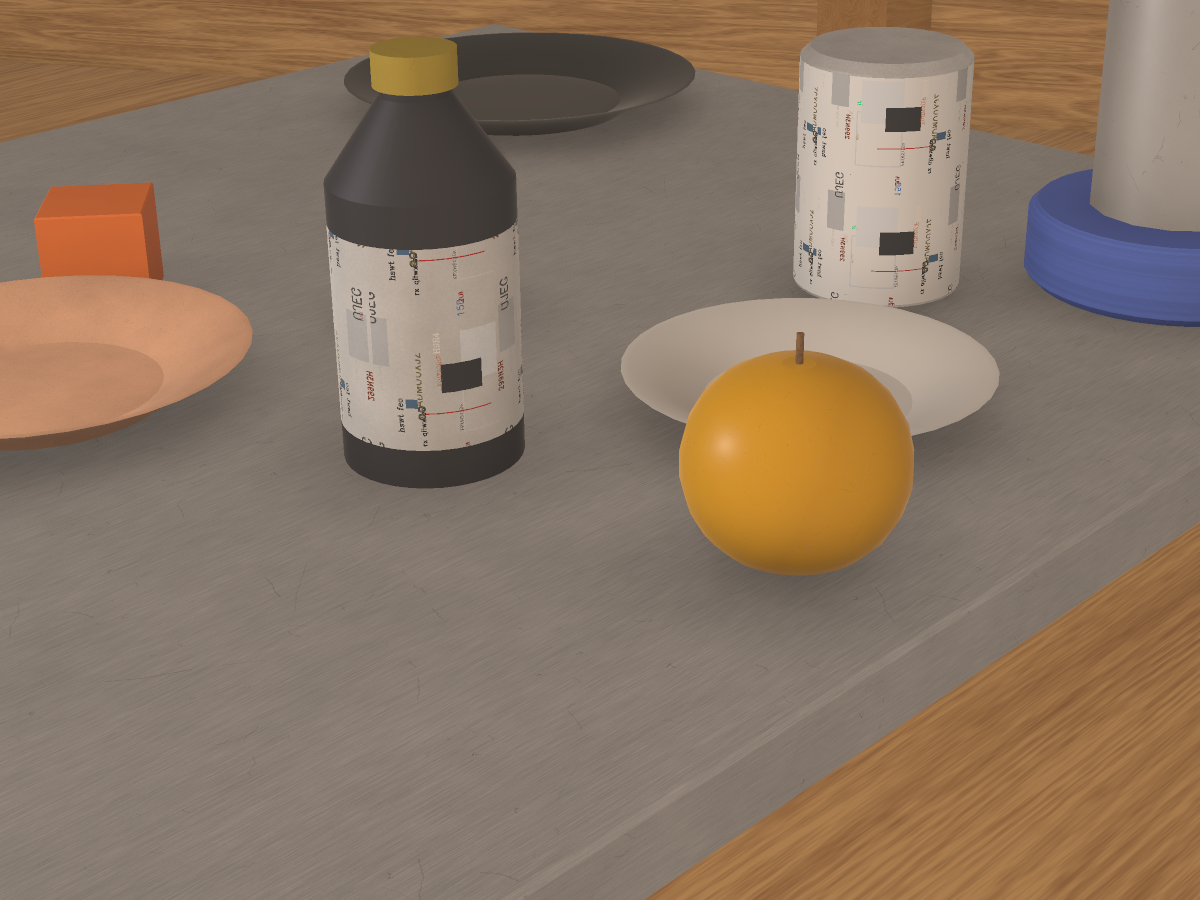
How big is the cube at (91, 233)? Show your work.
Physical size ≈ 5.4 cm
Edge pixels: (36, 236), (158, 230)
Apparent size = √((158 − 36)² + (236 − 230)²) = 122 px
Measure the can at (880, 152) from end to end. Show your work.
Physical size ≈ 12.1 cm
Edge pixels: (870, 303), (889, 27)
Apparent size = √((889 − 870)² + (303 − 27)²) = 277 px
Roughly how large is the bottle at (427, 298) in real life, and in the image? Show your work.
Physical size ≈ 15.8 cm
Edge pixels: (409, 37), (441, 487)
Apparent size = √((441 − 409)² + (487 − 37)²) = 451 px
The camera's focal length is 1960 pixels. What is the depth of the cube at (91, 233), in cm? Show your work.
Depth = focal length × physical size / apparent size = 1960 × 5.4 / 122 = 86.8 cm
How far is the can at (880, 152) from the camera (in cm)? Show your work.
Depth = focal length × physical size / apparent size = 1960 × 12.1 / 277 = 85.6 cm
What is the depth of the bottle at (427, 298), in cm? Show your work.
Depth = focal length × physical size / apparent size = 1960 × 15.8 / 451 = 68.7 cm
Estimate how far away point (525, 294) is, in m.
0.882
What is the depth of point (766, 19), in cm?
406.0
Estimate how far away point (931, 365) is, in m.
0.775
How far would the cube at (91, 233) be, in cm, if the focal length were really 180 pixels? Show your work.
Depth = focal length × physical size / apparent size = 180 × 5.4 / 122 = 8.0 cm
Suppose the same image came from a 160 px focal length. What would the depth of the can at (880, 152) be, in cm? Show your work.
Depth = focal length × physical size / apparent size = 160 × 12.1 / 277 = 7.0 cm
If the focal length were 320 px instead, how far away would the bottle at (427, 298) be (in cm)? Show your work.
Depth = focal length × physical size / apparent size = 320 × 15.8 / 451 = 11.2 cm
